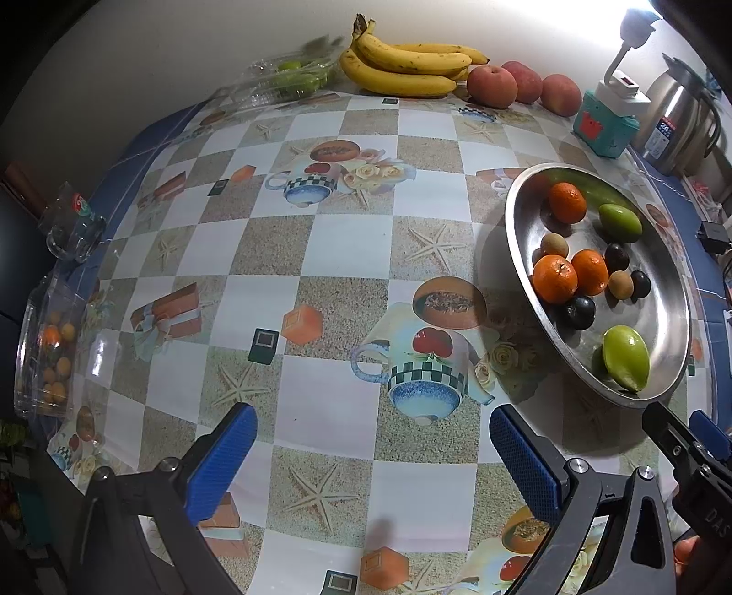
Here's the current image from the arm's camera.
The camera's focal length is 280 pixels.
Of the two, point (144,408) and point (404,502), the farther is point (144,408).
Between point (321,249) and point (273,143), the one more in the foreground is point (321,249).
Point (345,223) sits 22.4 cm from the camera.
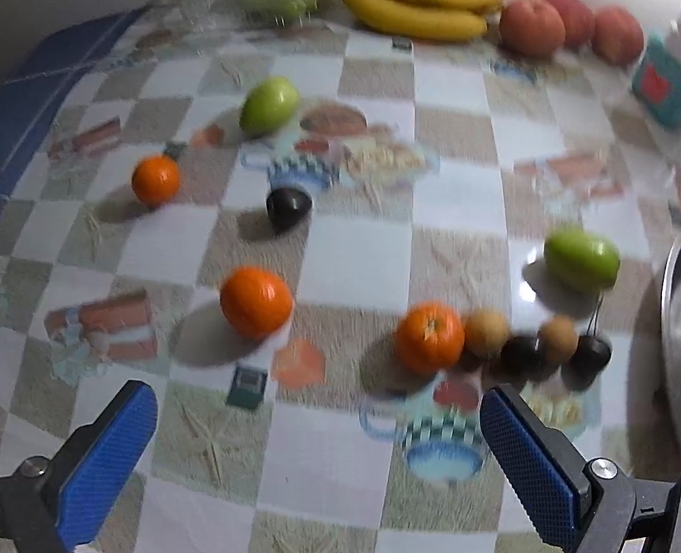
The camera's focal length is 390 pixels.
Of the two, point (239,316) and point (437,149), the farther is point (437,149).
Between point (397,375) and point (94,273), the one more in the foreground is point (397,375).
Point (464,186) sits 26.8 cm from the camera.
